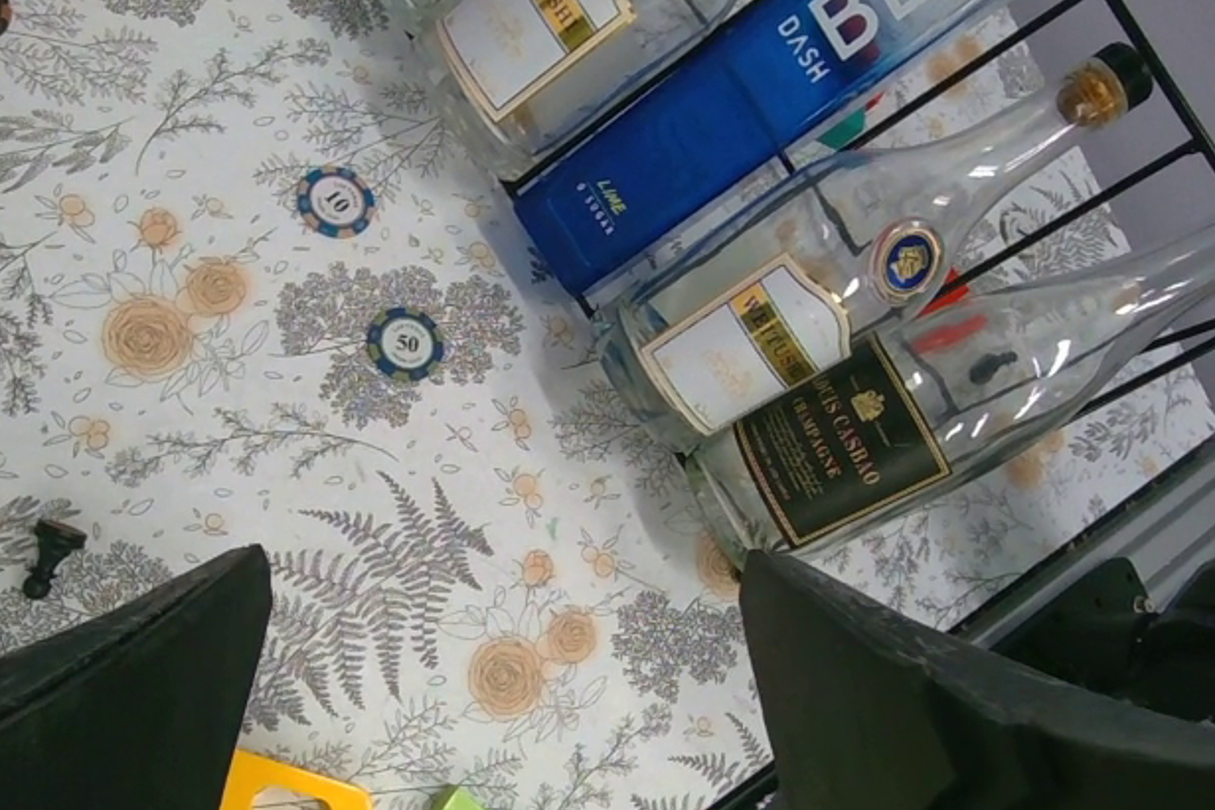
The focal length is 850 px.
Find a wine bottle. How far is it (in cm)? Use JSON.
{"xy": [538, 50], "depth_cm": 38.9}
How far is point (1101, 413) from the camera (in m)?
0.629
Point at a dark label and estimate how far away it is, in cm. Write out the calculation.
Pixel: (840, 447)
Edge pixels: (760, 490), (913, 404)
Apparent size = √((913 − 760)² + (490 − 404)²) = 176 px
Actual size ≈ 7.8 cm
Depth = focal length × actual size / apparent size = 850 × 7.8 / 176 = 37.7 cm
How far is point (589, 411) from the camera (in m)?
0.473
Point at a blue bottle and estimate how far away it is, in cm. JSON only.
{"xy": [822, 36], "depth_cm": 37.1}
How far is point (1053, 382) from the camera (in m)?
0.374
